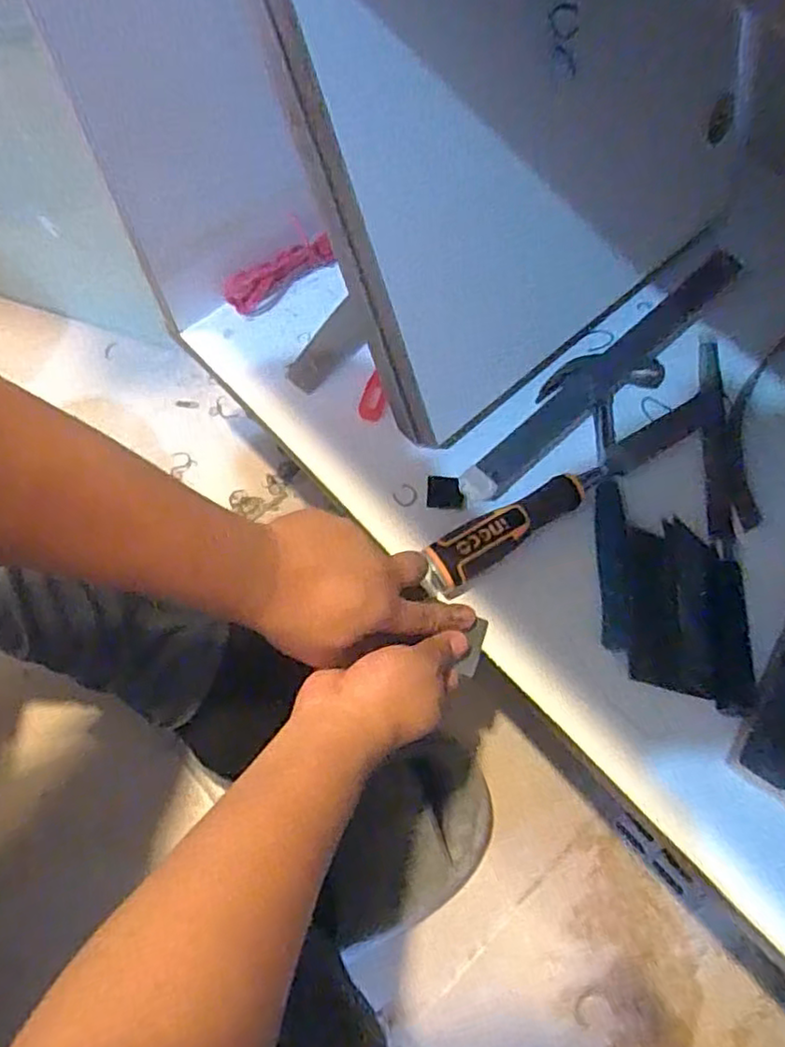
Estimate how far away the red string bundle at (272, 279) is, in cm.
59.3
